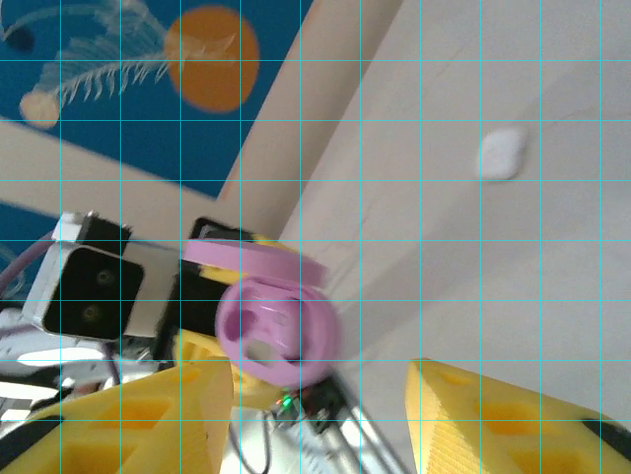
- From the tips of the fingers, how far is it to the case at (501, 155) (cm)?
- Roughly 42.5 cm
